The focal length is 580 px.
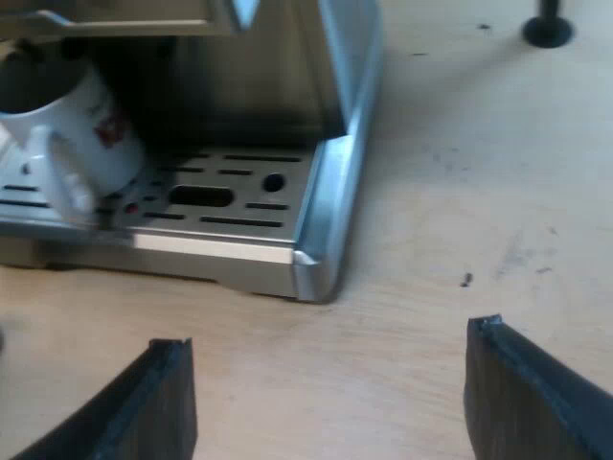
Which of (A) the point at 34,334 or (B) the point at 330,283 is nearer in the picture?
(B) the point at 330,283

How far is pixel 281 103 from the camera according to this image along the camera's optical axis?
461 millimetres

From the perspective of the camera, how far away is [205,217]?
44.5cm

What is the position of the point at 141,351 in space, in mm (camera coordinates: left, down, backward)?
(134, 86, -455)

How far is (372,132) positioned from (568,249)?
0.202 m

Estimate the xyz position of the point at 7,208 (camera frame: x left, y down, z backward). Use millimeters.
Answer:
(253, -27, -485)

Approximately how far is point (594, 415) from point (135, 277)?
458mm

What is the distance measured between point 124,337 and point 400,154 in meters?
0.281

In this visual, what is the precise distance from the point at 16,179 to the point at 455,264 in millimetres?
372

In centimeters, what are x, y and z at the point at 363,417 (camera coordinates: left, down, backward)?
(-3.3, 11.9, -39.7)

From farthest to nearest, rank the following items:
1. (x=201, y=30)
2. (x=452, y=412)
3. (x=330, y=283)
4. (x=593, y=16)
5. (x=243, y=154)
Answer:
(x=593, y=16) → (x=243, y=154) → (x=330, y=283) → (x=452, y=412) → (x=201, y=30)

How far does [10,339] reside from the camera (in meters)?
0.480

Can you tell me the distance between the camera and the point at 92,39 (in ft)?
1.434

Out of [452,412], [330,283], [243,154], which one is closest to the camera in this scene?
[452,412]

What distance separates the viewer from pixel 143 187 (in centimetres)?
47.4

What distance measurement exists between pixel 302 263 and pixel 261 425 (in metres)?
0.115

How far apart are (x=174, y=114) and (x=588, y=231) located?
0.347m

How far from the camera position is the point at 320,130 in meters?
0.474

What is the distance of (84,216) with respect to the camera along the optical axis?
0.433 metres

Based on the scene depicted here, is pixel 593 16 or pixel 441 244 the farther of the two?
pixel 593 16

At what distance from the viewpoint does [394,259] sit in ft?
1.519

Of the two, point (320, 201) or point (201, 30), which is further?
point (320, 201)

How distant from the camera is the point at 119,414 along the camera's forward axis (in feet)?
0.286
